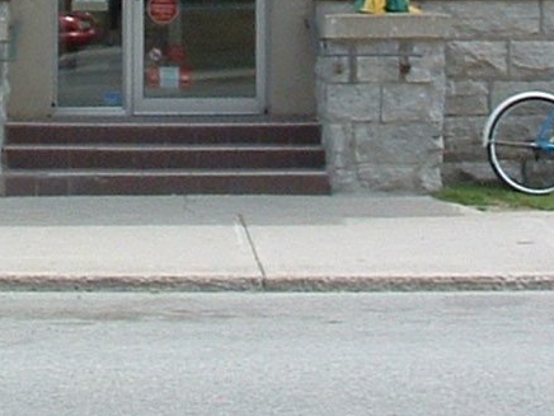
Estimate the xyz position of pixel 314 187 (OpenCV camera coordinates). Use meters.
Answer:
(0.25, -0.14, 15.00)

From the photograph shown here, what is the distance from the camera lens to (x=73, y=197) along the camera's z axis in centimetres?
1481

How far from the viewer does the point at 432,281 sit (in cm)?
1163

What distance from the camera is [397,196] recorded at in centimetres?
1491

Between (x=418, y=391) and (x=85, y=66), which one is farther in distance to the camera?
(x=85, y=66)

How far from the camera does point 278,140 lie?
1560cm

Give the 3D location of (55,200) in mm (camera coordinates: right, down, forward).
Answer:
(-1458, -50, 14678)

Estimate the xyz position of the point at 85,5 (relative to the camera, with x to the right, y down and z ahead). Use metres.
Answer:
(-1.39, -1.47, 16.18)

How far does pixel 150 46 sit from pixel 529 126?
2.84 m

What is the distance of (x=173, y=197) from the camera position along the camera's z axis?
1479 centimetres

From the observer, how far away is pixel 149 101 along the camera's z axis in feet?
53.6

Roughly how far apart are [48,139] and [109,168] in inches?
22.8

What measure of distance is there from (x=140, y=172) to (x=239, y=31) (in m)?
1.74

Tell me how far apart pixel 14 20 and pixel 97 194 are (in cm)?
172

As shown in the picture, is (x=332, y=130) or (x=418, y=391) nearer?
(x=418, y=391)

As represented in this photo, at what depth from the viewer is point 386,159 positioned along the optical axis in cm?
1489

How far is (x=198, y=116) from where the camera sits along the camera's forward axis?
53.3 ft

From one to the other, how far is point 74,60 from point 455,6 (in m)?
2.83

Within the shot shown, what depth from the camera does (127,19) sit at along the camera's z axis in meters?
16.2

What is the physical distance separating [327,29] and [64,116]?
2.47 metres
